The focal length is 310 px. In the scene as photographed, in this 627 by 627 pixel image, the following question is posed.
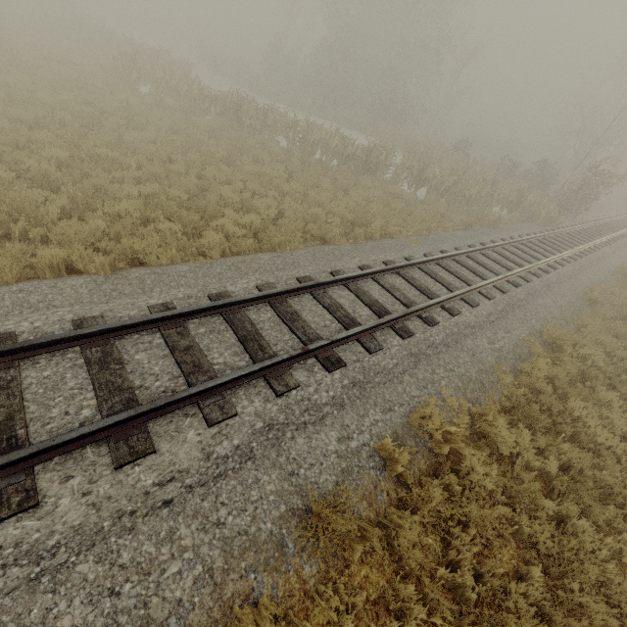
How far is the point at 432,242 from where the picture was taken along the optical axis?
38.9 feet

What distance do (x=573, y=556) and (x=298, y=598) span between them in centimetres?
357

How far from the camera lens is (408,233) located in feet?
40.0

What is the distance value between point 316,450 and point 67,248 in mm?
6416

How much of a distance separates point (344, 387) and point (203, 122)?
1645cm

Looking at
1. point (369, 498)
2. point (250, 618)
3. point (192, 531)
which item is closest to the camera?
point (250, 618)

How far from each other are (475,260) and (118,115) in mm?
16233

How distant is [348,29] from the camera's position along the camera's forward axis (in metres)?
31.3

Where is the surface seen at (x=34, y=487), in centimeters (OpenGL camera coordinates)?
(-271, -169, -304)

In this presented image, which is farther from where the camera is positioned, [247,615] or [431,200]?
[431,200]

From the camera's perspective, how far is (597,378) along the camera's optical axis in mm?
7941

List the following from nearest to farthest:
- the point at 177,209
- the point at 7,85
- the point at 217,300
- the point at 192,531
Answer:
the point at 192,531 → the point at 217,300 → the point at 177,209 → the point at 7,85

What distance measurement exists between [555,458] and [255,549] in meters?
5.58

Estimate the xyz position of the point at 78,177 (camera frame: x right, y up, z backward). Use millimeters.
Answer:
(-6514, 3767, -8703)

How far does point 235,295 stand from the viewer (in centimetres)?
616

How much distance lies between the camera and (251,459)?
13.1ft

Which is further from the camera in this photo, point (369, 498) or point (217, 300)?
point (217, 300)

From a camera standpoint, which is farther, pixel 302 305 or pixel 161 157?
pixel 161 157

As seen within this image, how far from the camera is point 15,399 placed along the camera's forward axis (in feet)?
11.8

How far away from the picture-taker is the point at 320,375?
515 cm
